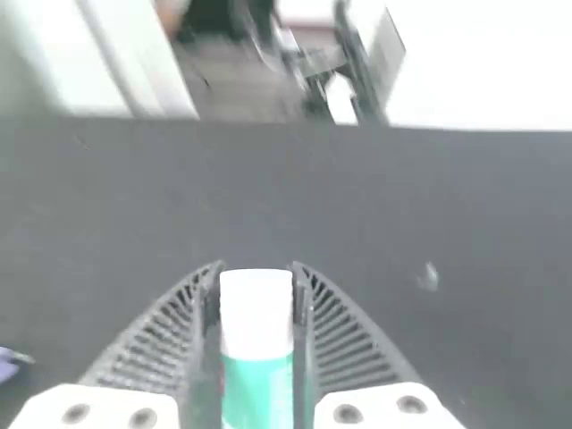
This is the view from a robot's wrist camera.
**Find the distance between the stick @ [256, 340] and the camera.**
11.7 cm

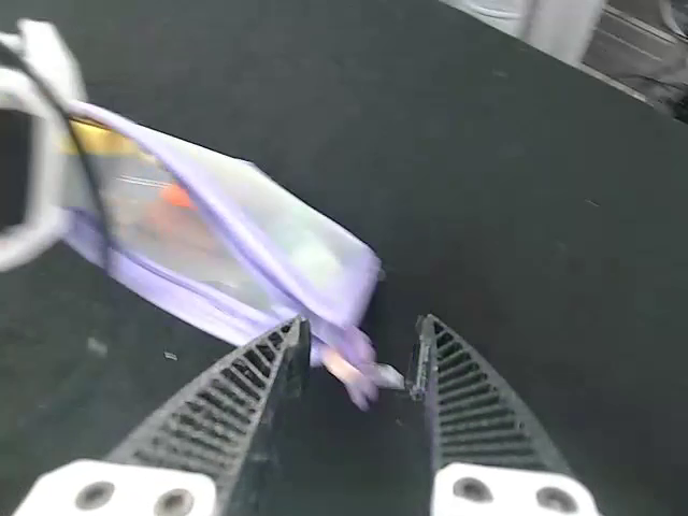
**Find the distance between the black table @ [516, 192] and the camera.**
37.0 cm

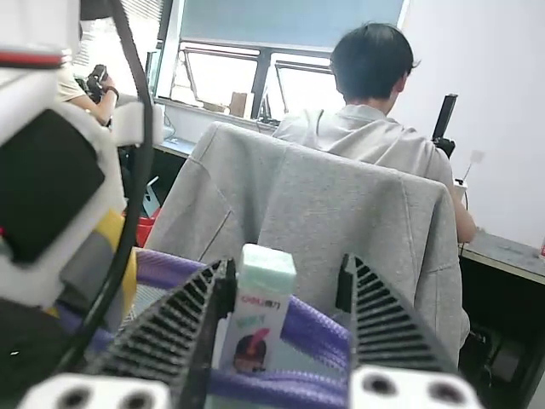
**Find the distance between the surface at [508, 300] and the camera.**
136.8 cm

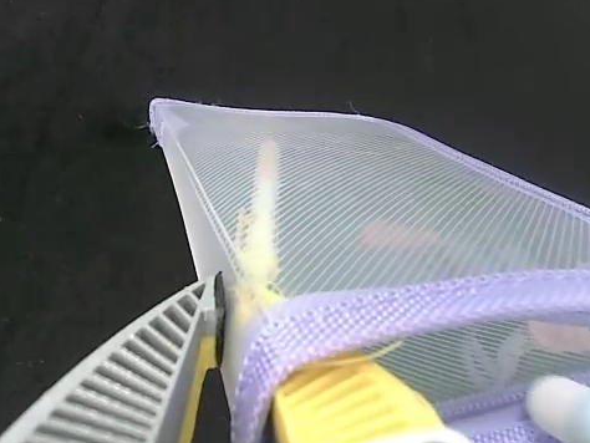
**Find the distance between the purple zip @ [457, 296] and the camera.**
11.1 cm

